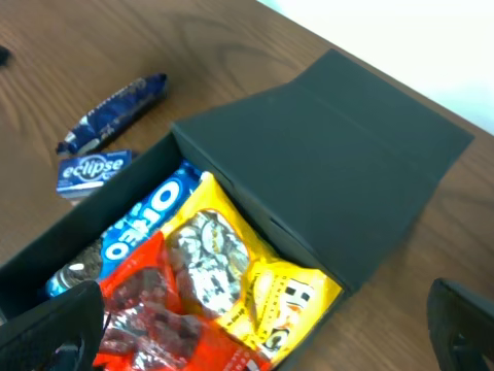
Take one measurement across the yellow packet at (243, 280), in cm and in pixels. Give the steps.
True span ≈ 13.7 cm
Endpoints: (173, 218), (305, 334)
Span in pixels = √((305 − 173)² + (334 − 218)²) = 176 px
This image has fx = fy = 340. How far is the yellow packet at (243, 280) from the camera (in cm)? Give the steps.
Depth = focal length × true span ÷ span in pixels = 340 × 13.7 ÷ 176 = 26.5 cm
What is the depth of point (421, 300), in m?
0.295
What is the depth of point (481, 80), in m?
0.368
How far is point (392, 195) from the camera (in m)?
0.306
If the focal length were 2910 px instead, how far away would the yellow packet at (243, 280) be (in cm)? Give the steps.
Depth = focal length × true span ÷ span in pixels = 2910 × 13.7 ÷ 176 = 226.5 cm
